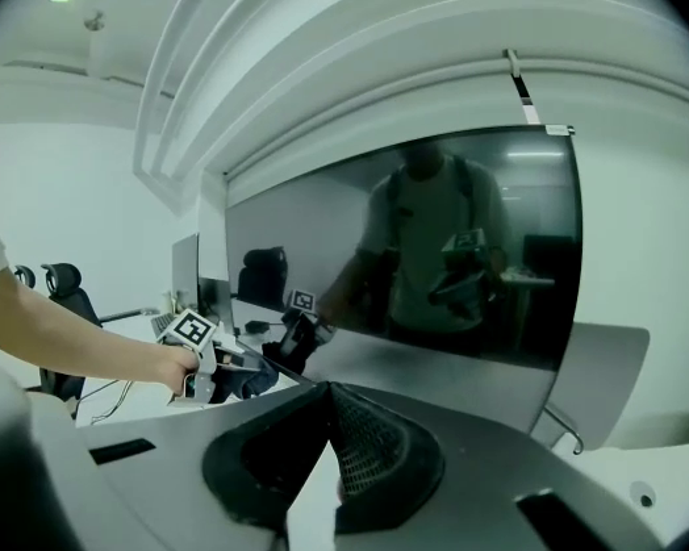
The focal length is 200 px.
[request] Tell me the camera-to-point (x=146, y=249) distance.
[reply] 138 centimeters.
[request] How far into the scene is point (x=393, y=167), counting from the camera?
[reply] 21 centimeters.
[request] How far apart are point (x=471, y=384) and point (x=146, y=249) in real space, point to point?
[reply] 238 centimeters.
